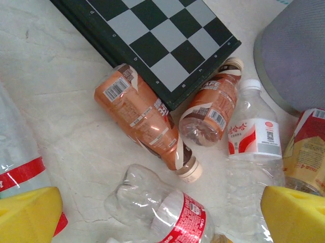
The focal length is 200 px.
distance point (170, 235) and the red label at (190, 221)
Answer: 2.4 cm
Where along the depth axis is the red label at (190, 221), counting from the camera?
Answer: 20.0 cm
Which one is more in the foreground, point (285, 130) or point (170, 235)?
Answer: point (170, 235)
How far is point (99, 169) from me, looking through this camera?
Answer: 24.0 cm
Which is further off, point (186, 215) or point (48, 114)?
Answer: point (48, 114)
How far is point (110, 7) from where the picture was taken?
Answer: 25.5 cm
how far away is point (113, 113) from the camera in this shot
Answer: 21.9 cm
